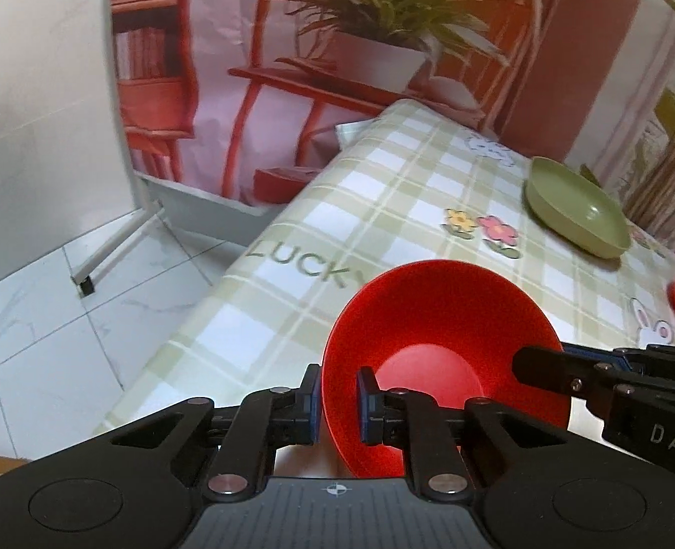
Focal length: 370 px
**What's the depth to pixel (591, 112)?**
42.2 cm.

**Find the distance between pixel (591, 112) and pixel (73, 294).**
114.3 cm.

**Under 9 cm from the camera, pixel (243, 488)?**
Yes.

